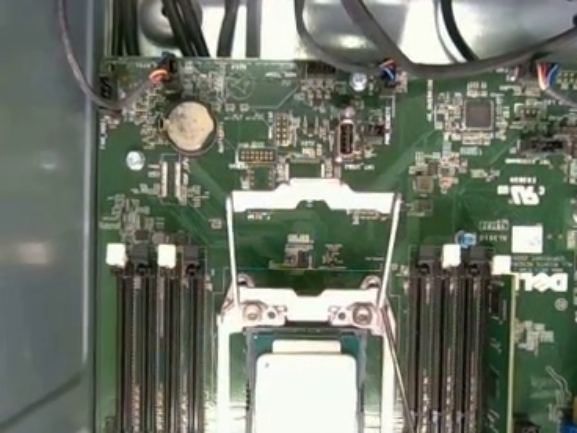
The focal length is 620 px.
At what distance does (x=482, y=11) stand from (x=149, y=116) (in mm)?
157

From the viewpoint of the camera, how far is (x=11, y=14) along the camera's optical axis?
0.197 meters

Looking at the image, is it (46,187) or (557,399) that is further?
(557,399)

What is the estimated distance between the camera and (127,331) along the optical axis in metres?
0.263

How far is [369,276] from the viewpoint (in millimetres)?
269

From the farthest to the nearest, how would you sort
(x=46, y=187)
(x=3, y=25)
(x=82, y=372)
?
(x=82, y=372)
(x=46, y=187)
(x=3, y=25)

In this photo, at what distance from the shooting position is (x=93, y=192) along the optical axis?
0.883 feet

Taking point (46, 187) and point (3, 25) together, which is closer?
point (3, 25)

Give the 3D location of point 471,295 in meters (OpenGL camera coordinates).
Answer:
(0.078, -0.034, -0.264)

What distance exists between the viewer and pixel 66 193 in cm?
24.3

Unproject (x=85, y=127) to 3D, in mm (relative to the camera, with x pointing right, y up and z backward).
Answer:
(-85, 37, -264)

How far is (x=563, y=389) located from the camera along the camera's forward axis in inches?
10.51

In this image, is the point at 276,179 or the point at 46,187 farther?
the point at 276,179

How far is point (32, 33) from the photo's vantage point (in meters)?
0.211

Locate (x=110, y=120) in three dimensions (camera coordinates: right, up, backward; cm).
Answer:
(-7.7, 4.1, -27.2)

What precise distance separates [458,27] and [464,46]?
0.64 inches

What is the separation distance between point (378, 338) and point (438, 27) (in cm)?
14.3

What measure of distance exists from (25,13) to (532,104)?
8.00 inches

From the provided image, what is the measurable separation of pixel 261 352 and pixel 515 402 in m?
0.114

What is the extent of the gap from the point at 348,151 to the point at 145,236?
9.5 cm

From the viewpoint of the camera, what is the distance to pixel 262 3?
0.949ft

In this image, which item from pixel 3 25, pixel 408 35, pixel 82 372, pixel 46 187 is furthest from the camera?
pixel 408 35

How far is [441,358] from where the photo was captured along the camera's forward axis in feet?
0.866
